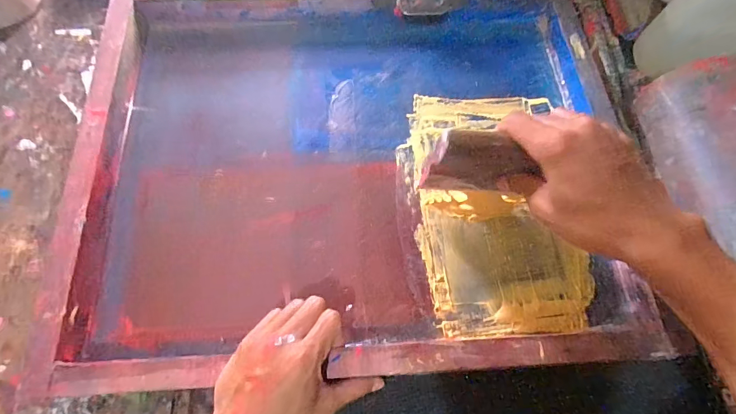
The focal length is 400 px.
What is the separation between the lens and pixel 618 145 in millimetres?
256

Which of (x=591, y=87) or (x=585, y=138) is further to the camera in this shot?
(x=591, y=87)

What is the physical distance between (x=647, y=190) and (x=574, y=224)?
47mm

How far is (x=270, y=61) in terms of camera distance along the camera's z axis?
1.606 ft

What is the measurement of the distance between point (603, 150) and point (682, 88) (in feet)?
0.794

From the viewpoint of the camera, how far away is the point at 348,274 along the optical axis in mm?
387

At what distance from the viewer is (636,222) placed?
0.242 meters

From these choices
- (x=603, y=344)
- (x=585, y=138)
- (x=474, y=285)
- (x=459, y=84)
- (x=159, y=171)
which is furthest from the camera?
(x=459, y=84)

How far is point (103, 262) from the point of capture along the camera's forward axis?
383 mm

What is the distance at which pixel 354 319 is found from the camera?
0.367 metres

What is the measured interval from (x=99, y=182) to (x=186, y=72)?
15.9 centimetres

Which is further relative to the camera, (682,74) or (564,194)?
(682,74)

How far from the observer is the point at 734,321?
221 mm

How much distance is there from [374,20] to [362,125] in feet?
0.473

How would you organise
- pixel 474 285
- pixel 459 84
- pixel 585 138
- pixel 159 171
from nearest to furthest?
pixel 585 138 < pixel 474 285 < pixel 159 171 < pixel 459 84

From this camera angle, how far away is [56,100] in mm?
475

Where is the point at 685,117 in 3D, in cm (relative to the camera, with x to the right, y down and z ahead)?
(32.4, -9.1, 39.7)

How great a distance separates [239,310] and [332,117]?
9.02 inches

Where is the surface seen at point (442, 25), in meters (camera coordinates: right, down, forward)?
(0.093, -0.222, 0.496)

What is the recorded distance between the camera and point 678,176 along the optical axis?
40.1 cm

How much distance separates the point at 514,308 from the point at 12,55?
642 mm

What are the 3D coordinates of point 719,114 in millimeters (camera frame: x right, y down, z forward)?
(346, -90, 382)

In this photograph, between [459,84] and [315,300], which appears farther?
[459,84]
